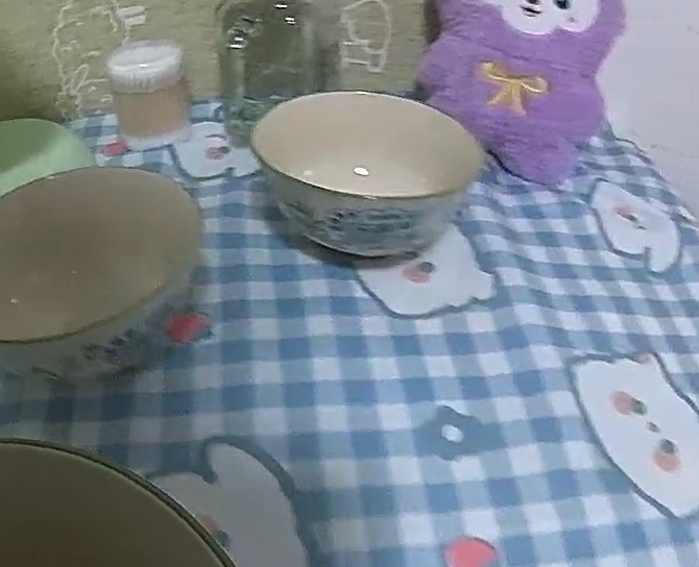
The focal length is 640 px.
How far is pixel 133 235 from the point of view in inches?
12.18

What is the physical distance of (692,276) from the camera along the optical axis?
1.301 ft

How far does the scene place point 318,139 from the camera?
0.380m

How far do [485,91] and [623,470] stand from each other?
0.267 m

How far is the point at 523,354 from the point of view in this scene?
1.071 feet

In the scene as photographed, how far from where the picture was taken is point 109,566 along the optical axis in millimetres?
119

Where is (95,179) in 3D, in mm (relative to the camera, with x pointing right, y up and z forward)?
(-126, 58, 311)

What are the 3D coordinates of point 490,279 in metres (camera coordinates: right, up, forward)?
(0.080, 0.005, 0.364)

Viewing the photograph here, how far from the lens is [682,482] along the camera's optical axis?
27.8 cm

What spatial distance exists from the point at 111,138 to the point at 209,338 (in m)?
0.242

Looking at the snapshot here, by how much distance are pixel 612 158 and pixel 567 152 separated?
0.087 m

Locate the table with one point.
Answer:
(454, 378)

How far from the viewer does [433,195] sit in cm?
30.6

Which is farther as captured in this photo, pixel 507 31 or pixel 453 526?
pixel 507 31

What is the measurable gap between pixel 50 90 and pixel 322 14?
0.779 feet

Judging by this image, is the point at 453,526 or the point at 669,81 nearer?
the point at 453,526

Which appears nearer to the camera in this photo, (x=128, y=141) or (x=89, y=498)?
(x=89, y=498)

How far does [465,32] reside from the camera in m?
0.429
